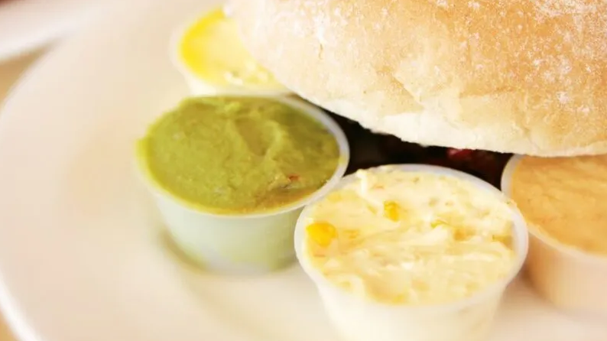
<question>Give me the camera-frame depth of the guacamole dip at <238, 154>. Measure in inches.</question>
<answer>Around 13.4 in</answer>
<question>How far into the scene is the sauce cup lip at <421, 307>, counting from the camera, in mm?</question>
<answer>Around 296 mm</answer>
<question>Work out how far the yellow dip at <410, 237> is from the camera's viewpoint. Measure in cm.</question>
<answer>Around 31.4 cm</answer>
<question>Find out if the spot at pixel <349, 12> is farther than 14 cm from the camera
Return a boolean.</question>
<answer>True</answer>
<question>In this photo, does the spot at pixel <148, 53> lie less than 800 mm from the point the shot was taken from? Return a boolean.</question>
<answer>True</answer>
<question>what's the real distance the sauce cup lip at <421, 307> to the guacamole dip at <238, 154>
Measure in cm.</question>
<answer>Around 7.6 cm</answer>
